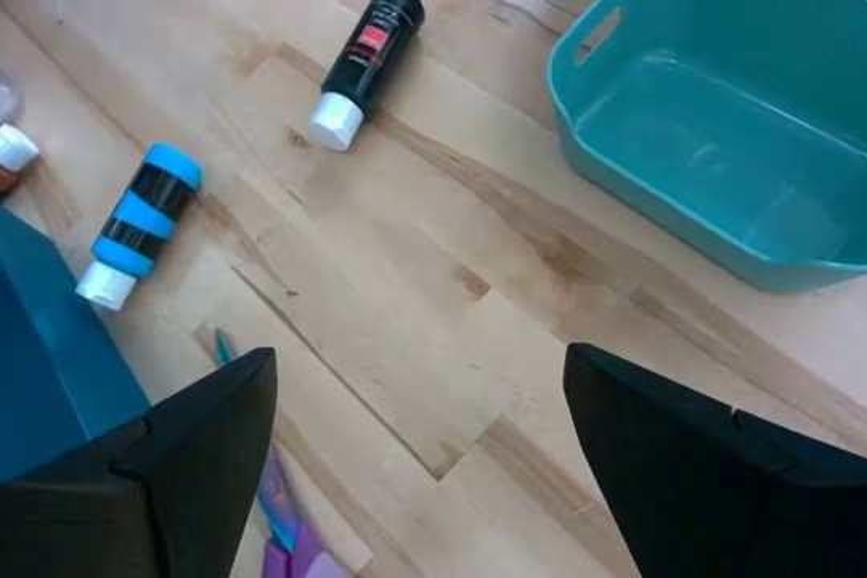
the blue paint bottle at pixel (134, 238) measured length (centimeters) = 9.9
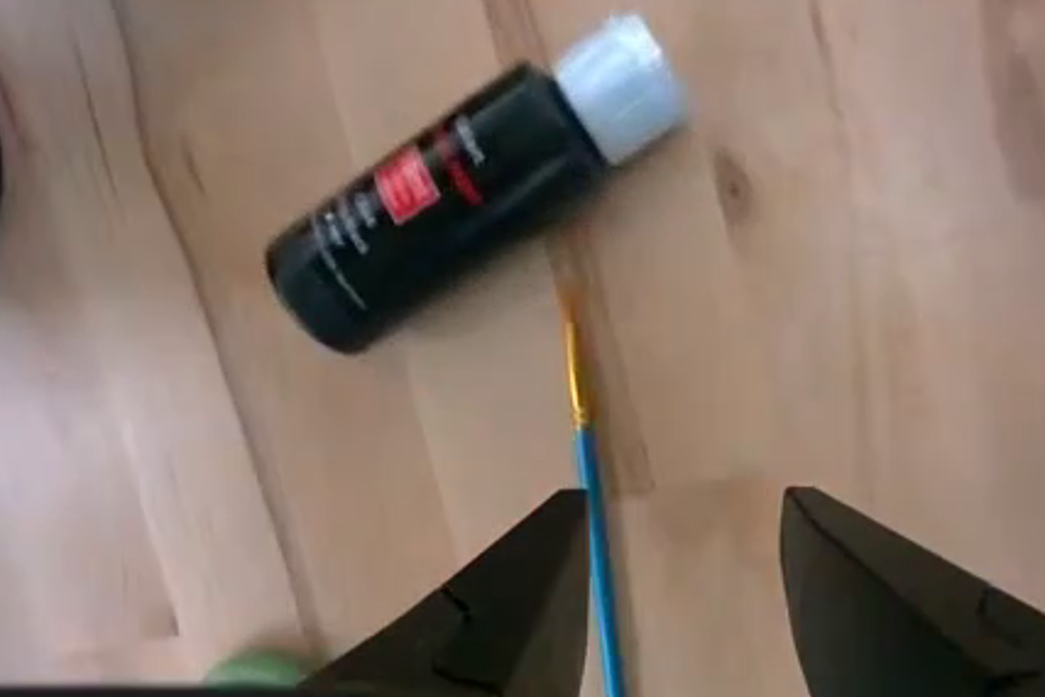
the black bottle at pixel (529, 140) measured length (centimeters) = 9.7
